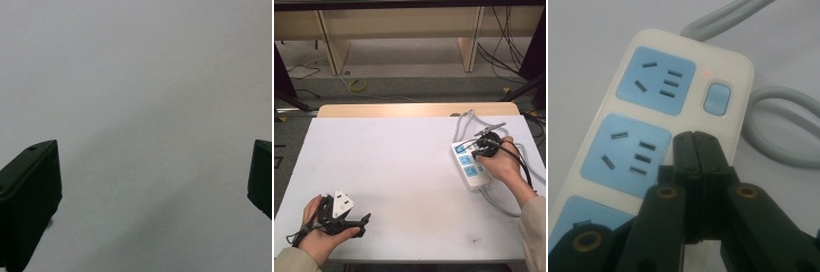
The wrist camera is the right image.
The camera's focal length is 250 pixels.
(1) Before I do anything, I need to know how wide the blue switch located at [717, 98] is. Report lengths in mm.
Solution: 10
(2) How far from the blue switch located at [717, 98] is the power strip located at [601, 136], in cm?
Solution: 6.1
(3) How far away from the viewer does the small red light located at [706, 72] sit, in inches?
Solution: 5.2
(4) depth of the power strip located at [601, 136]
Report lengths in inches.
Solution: 4.6
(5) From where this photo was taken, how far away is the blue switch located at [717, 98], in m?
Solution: 0.127
